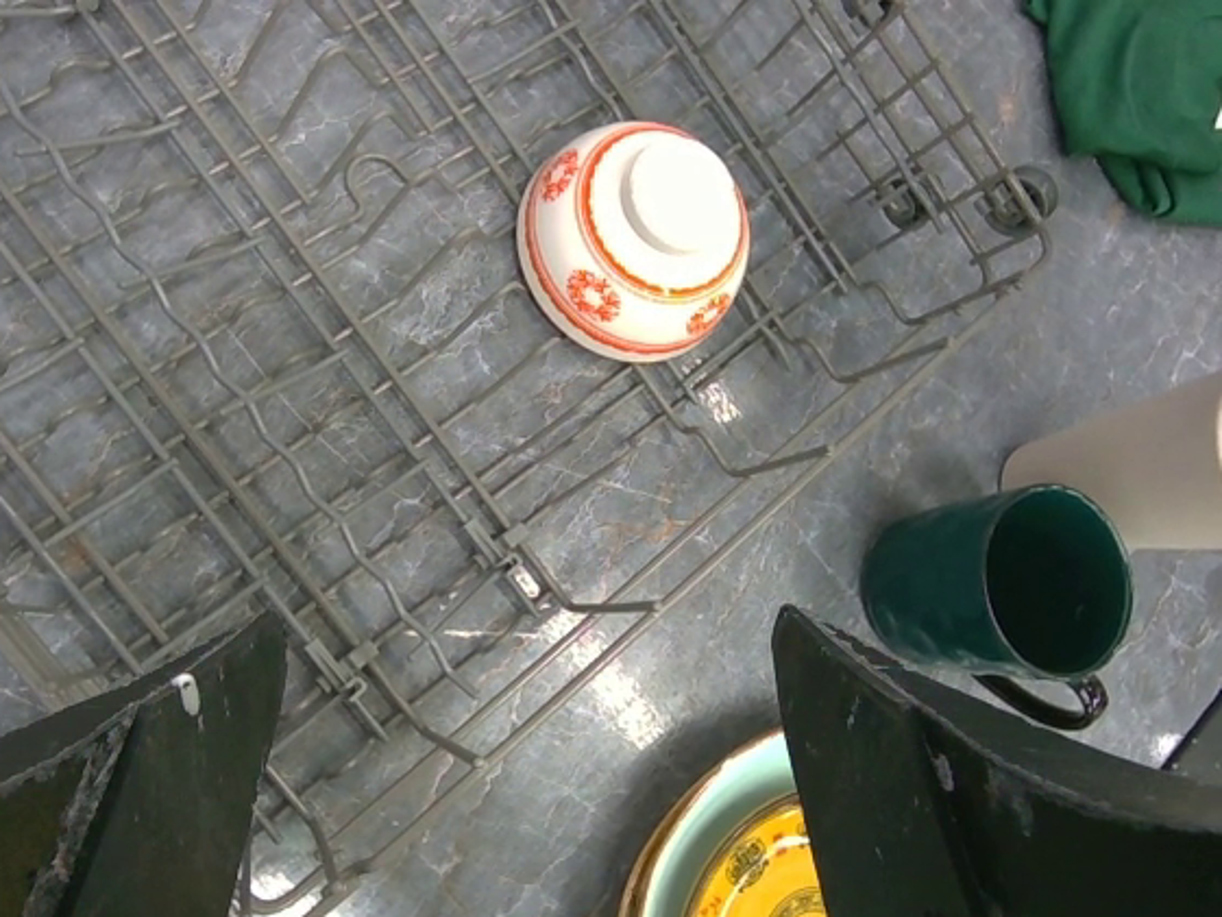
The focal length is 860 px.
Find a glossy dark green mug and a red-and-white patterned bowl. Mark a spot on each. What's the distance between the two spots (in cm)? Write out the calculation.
Glossy dark green mug: at (1020, 582), depth ≈ 43.7 cm
Red-and-white patterned bowl: at (634, 218), depth ≈ 35.6 cm
Difference across the image ≈ 26.2 cm
Depth difference = 43.7 - 35.6 = 8.1 cm
Straight-line distance = √(difference across the image² + depth difference²) = √(26.2² + 8.1²) = 27.4 cm
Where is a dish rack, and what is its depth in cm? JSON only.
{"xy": [192, 349], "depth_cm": 35.1}
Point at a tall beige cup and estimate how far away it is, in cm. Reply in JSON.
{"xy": [1146, 458], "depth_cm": 39.3}
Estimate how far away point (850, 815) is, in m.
0.11
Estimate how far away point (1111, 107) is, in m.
0.52
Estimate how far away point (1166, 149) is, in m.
0.51
